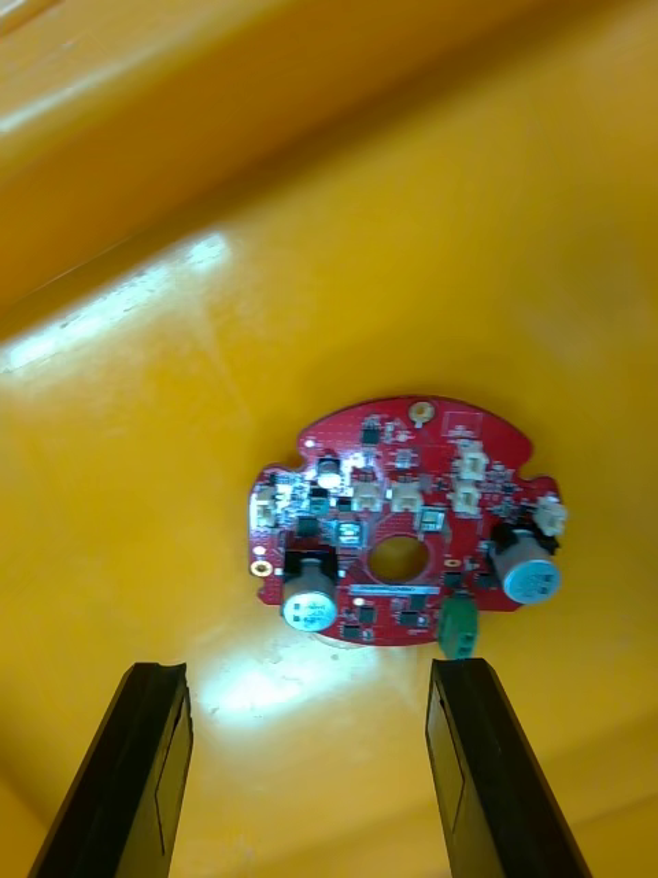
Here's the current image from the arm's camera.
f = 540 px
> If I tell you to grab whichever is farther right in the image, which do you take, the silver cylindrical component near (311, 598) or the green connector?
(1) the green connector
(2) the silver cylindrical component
1
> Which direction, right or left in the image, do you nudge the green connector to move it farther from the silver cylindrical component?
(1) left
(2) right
2
